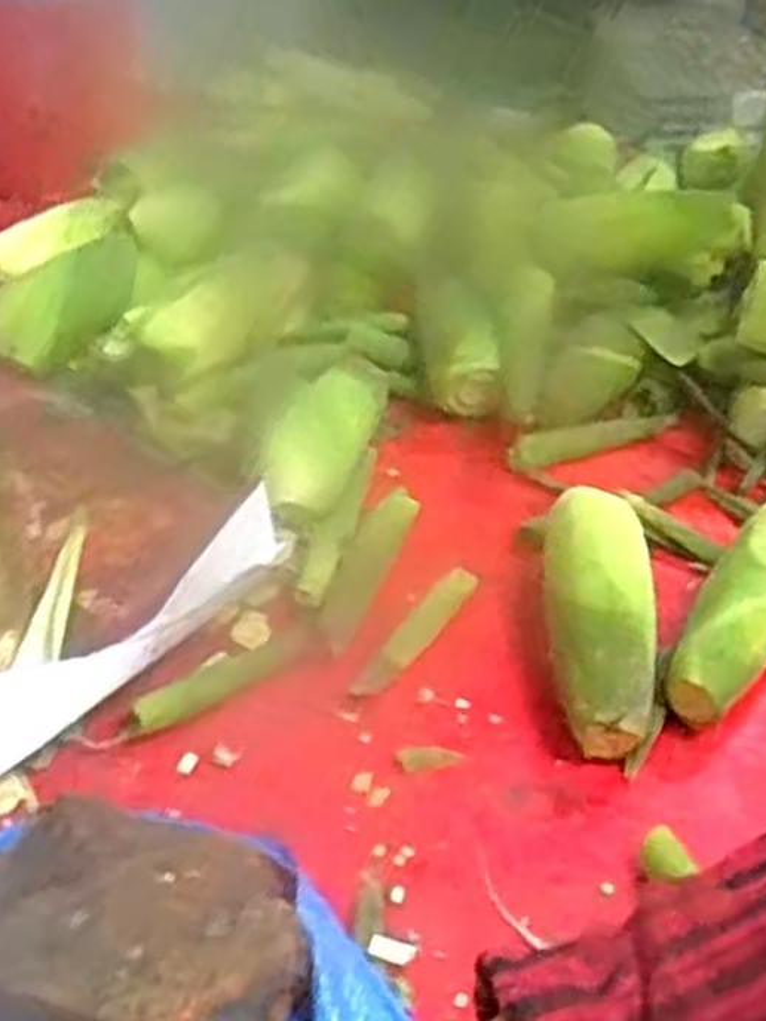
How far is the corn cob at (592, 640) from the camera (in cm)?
80.2
